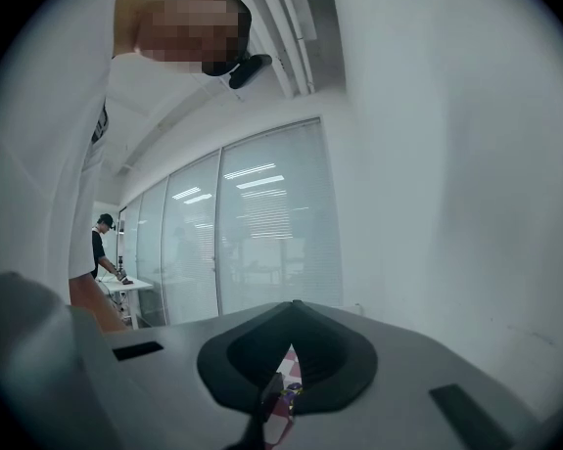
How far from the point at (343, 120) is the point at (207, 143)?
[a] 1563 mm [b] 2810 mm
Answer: [a] 1563 mm
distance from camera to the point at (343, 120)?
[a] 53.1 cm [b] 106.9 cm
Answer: [b] 106.9 cm
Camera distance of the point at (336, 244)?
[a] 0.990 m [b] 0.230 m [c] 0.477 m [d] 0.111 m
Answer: [a] 0.990 m
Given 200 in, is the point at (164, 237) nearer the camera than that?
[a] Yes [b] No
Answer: [a] Yes
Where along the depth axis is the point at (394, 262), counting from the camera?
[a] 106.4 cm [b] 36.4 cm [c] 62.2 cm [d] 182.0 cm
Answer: [c] 62.2 cm
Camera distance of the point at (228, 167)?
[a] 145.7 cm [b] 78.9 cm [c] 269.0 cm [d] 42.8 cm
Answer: [a] 145.7 cm
